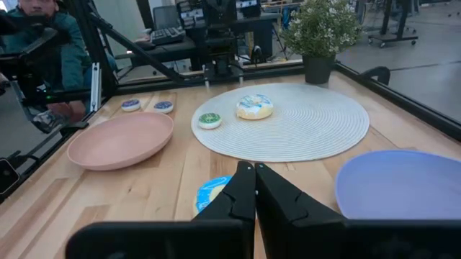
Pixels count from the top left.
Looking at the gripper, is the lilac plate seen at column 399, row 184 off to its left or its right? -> right
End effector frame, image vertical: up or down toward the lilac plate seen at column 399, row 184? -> down
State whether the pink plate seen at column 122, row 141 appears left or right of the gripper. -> left
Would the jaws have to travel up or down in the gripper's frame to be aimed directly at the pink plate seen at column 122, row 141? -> down
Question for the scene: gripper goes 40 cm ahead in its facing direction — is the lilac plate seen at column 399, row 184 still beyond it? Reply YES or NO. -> NO
